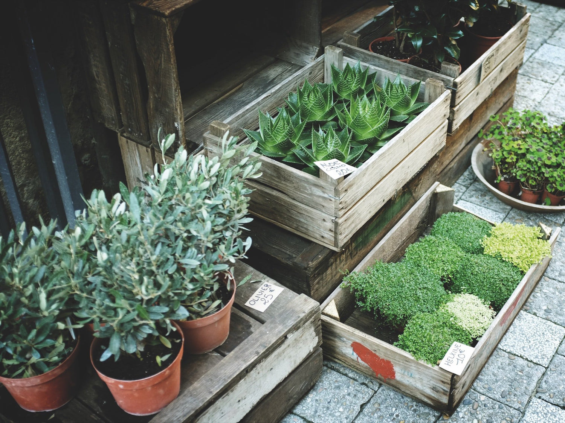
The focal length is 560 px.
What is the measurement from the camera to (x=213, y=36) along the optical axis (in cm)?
432

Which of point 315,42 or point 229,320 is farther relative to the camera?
point 315,42

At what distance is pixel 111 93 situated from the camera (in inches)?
120

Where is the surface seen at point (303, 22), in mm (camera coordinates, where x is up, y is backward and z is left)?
(1278, -3799, -144)

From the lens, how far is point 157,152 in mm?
3162

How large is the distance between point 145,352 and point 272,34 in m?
2.68

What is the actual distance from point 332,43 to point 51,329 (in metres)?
3.03

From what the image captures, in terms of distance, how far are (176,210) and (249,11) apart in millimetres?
2567

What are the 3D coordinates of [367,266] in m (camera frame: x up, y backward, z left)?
(-0.31, -3.18, -0.48)

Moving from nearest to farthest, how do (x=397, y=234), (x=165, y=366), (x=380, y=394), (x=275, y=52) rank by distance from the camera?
(x=165, y=366) < (x=380, y=394) < (x=397, y=234) < (x=275, y=52)

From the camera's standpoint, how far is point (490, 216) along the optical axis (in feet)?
12.8

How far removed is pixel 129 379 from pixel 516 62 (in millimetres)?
3577

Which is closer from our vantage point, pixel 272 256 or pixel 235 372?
pixel 235 372

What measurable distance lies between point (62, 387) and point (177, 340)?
48cm

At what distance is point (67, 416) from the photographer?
2215mm

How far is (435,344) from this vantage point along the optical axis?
8.57 feet

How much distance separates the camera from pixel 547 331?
3.13 meters

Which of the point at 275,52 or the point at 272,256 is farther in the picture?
the point at 275,52

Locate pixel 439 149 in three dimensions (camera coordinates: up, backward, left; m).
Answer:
(0.39, -3.56, -1.00)

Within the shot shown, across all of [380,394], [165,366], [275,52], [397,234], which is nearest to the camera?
[165,366]

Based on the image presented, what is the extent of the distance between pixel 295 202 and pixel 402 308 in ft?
2.51

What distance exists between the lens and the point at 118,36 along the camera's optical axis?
2809 mm

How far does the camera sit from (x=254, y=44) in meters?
4.20
